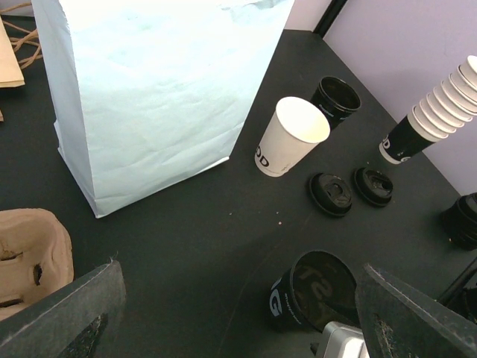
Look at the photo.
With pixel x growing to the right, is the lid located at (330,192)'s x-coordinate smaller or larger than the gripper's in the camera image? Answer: Larger.
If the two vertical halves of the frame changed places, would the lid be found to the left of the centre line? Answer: Yes.
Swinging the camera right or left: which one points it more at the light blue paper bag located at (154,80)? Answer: Left.
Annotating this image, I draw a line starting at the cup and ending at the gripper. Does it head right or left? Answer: Left.
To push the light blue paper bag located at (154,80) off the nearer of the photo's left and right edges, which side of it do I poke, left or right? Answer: Right.
